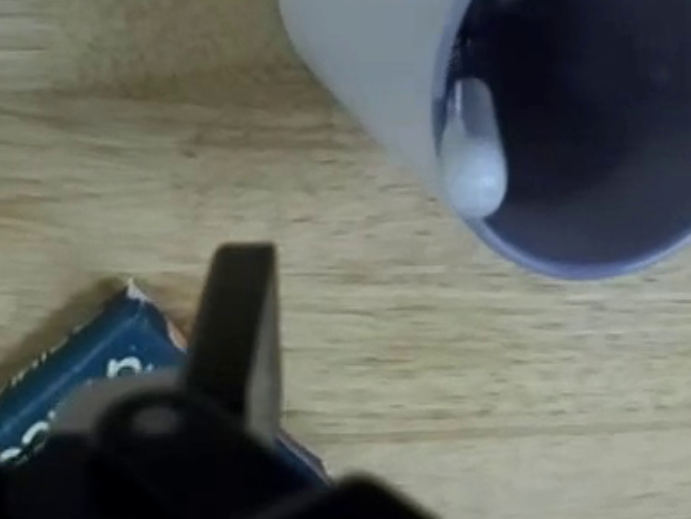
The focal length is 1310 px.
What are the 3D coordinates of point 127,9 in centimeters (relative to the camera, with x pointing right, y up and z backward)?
(-5.9, 6.8, -35.0)

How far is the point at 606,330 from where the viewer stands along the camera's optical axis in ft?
1.462

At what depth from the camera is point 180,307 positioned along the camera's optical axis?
1.273 ft

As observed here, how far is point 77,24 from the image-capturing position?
1.141 ft

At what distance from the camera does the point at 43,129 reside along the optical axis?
13.99 inches

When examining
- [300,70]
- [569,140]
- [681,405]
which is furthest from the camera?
[681,405]

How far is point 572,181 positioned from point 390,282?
0.365ft

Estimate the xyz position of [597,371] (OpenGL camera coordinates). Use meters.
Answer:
(0.087, -0.038, -0.450)

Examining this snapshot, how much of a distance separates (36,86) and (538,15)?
137 millimetres

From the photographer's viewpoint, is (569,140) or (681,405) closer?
(569,140)

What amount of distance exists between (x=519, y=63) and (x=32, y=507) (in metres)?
0.263

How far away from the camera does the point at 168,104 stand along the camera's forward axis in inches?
14.34

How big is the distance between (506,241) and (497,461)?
19.7 cm

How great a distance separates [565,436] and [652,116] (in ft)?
0.589

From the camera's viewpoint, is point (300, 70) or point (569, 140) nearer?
point (569, 140)

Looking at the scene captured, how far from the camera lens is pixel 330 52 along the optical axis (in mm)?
319

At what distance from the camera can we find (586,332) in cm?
44.3

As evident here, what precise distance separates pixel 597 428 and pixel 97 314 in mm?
188

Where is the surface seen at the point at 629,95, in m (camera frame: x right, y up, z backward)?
(0.069, 0.040, -0.313)

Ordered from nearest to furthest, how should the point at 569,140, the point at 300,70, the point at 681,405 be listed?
the point at 569,140, the point at 300,70, the point at 681,405

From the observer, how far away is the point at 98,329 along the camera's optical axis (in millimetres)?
359

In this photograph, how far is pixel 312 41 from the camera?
334 mm
